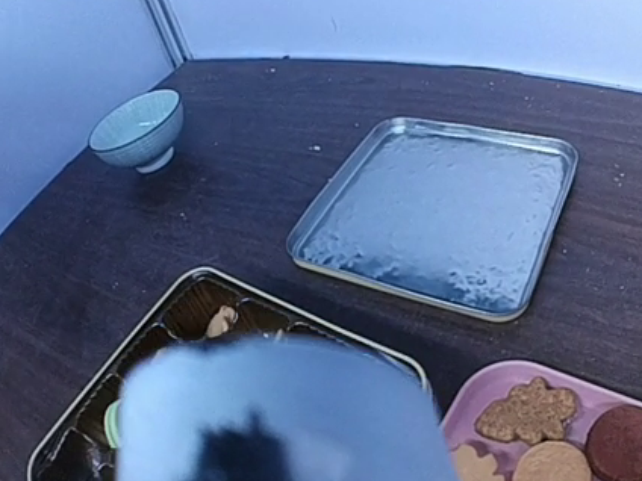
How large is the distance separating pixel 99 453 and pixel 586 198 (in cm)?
38.4

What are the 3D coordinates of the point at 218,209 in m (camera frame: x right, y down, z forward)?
(-0.094, -0.028, 0.466)

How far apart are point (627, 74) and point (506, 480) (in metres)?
0.439

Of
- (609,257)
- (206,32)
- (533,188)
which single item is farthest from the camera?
(206,32)

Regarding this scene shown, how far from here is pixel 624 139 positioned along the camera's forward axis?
390mm

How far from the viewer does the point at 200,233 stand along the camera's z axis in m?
0.447

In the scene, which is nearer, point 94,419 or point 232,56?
point 94,419

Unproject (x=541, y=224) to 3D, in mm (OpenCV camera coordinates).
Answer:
(157, -12, 344)

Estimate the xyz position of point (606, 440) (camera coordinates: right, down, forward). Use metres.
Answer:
(0.140, 0.100, 0.214)

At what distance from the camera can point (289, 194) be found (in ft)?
1.480

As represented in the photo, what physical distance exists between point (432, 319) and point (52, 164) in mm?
595

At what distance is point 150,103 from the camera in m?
0.560

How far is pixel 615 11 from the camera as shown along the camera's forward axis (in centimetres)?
41.4

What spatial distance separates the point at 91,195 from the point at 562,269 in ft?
1.625

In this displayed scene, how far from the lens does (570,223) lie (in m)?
0.343

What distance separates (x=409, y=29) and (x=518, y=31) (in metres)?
0.132

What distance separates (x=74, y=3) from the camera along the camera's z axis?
2.082 ft

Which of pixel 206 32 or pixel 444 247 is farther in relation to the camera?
pixel 206 32

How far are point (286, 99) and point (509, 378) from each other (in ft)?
1.385

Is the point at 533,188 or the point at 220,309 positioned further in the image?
the point at 533,188

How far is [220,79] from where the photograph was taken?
2.220ft

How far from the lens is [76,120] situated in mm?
684

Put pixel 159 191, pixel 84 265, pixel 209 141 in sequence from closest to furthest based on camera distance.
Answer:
pixel 84 265 → pixel 159 191 → pixel 209 141
